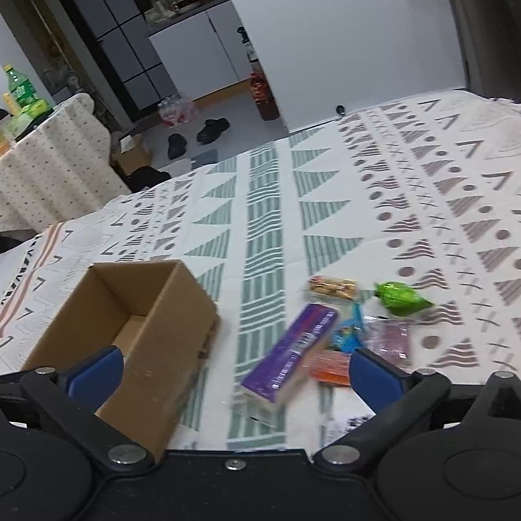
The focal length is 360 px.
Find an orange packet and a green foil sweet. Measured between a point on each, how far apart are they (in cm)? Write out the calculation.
Orange packet: at (332, 369), depth ~ 27.5 cm
Green foil sweet: at (400, 299), depth ~ 29.3 cm
Difference across the image ~ 8.5 cm
Depth difference = 29.3 - 27.5 = 1.8 cm
Distance = sqrt(difference across the image**2 + depth difference**2) = sqrt(8.5**2 + 1.8**2) = 8.7 cm
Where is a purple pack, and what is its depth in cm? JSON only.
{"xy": [293, 356], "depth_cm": 30.1}
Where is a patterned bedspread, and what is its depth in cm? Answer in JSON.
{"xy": [469, 243], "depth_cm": 33.0}
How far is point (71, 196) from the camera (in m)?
1.006
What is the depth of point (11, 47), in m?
1.444
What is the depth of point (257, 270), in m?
0.455
